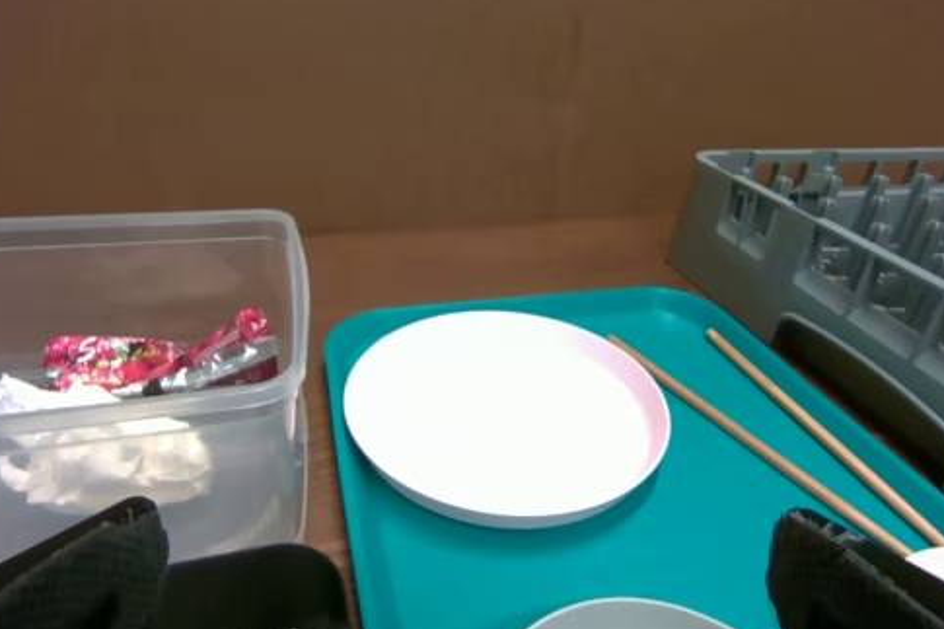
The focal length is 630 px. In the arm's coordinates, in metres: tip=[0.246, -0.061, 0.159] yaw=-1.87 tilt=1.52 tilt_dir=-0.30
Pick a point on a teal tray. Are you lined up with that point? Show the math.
Teal tray: pixel (458, 581)
Where the gripper would land if lowered straight down: below the image
Gap right in the image ≈ 0.007 m
Gap up in the image ≈ 0.120 m
Image right, in the arm's axes = (cos(yaw), sin(yaw)) = (cos(-1.87), sin(-1.87)) = (-0.295, -0.956)
Image up, in the arm's axes = (-sin(yaw), cos(yaw)) = (0.956, -0.295)
Move = gap right * image right + gap up * image up = 0.007 * (-0.295, -0.956) + 0.120 * (0.956, -0.295) = (0.113, -0.042) m
Goal = tip + move = (0.246, -0.061) + (0.113, -0.042) = (0.359, -0.103) m
Length of the move = sqrt(0.113^2 + (-0.042)^2) = 0.121 m
Lined up (within 0.02 m)? 0.121 >= 0.02, so no
